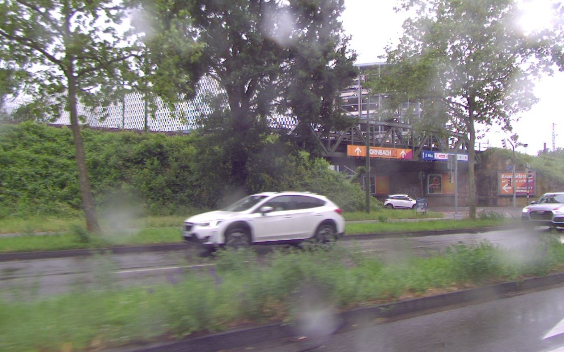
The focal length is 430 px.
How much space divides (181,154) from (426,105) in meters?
16.4

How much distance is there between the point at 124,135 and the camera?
3020 centimetres

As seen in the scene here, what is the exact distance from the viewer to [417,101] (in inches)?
951

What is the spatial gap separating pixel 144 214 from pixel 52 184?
5545mm

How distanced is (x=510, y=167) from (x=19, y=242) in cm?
4587

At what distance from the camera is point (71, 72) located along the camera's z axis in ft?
41.1

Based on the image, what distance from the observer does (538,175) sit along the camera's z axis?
166 feet

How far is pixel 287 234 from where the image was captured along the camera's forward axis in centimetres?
1112

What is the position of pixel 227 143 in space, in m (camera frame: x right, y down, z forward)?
(-3.59, -2.06, 28.10)

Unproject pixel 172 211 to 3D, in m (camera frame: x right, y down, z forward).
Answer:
(-6.10, 1.91, 23.72)

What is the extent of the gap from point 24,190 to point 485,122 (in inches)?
1021

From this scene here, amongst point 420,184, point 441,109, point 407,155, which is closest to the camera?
point 441,109

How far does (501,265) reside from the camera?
6615 mm

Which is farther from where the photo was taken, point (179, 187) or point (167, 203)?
point (179, 187)

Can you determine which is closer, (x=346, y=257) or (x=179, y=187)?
(x=346, y=257)

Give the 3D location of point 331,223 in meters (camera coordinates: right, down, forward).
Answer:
(1.37, 1.26, 11.90)

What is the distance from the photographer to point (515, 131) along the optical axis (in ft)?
78.7

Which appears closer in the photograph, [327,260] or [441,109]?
[327,260]

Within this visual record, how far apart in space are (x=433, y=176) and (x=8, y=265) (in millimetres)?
51875

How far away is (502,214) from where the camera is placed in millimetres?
23296

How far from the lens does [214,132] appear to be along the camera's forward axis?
25275 millimetres

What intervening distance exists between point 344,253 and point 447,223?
517 inches

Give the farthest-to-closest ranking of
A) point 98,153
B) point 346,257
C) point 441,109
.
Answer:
point 98,153, point 441,109, point 346,257
